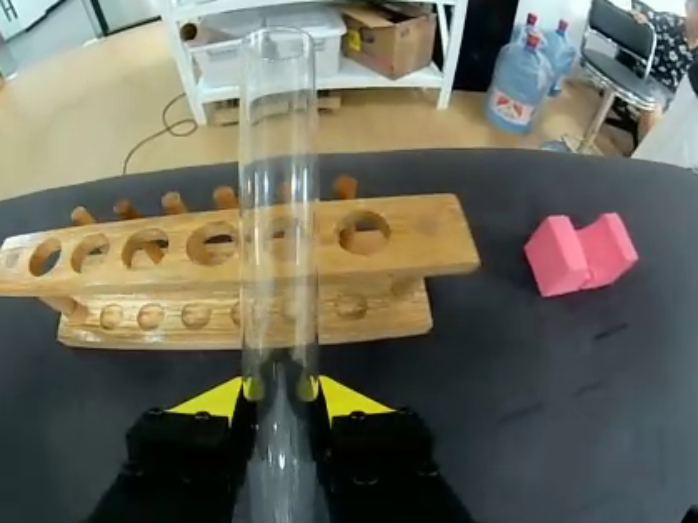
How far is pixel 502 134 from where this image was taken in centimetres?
148.0

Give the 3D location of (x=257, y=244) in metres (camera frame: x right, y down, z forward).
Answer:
(-0.025, -0.005, 0.093)

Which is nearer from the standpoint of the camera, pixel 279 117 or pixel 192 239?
pixel 279 117

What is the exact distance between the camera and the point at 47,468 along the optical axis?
13.4 centimetres

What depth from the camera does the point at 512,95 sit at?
1333 millimetres

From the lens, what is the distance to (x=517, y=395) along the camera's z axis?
190 mm

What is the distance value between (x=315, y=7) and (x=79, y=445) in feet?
5.384

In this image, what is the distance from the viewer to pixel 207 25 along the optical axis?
1187mm

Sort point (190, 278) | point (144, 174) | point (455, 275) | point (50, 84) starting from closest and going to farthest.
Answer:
point (190, 278)
point (455, 275)
point (144, 174)
point (50, 84)

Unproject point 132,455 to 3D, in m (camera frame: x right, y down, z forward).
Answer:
(-0.049, 0.047, 0.062)

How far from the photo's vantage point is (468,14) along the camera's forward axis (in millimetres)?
1230

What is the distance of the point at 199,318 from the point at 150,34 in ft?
9.964

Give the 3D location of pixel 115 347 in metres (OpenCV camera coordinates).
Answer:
(-0.145, 0.057, 0.183)

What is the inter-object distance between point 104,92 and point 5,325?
2243 millimetres

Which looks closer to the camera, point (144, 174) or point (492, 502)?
point (492, 502)

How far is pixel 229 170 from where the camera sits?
0.265m

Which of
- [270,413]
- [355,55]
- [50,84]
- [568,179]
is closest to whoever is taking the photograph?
[270,413]

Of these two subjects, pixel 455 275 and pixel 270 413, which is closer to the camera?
pixel 270 413

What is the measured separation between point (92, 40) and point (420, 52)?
2.998 meters

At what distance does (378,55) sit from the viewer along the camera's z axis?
4.277 feet

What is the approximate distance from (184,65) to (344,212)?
4.651 ft

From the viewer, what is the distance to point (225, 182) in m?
0.258

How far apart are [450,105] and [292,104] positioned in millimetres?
1701
